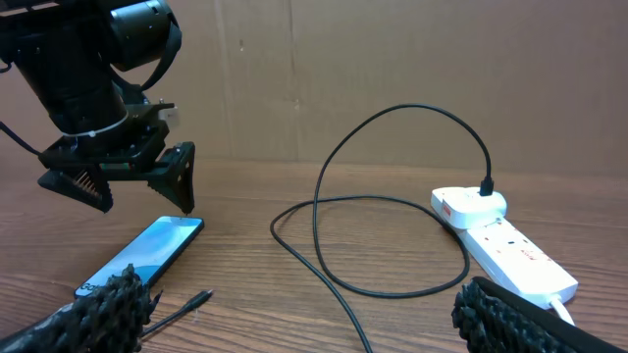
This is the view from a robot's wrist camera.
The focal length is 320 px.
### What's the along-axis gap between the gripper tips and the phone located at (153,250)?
25.0 cm.

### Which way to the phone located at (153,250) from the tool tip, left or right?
The answer is left.

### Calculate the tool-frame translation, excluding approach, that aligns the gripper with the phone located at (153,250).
Move the gripper 20.0 cm left and 18.0 cm down.

